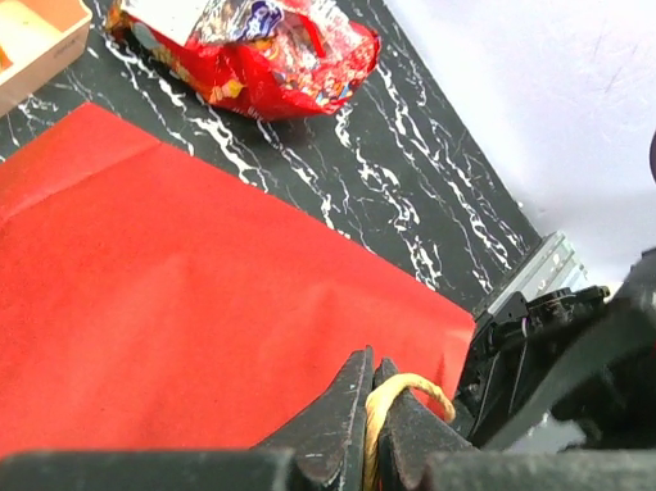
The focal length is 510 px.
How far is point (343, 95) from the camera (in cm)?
51.0
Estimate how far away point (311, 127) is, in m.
0.56
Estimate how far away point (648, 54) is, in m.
0.62
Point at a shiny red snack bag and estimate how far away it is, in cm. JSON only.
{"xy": [268, 54], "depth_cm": 47.4}
